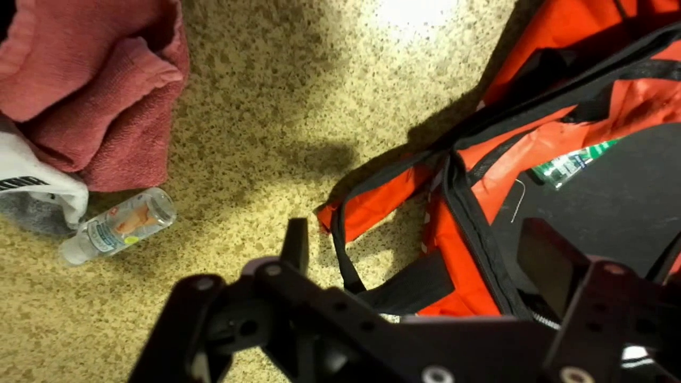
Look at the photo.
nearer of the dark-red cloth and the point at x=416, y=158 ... The dark-red cloth.
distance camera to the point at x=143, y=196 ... 31.5cm.
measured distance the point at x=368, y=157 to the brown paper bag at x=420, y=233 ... No brown paper bag in this image.
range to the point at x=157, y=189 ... 32.9cm.
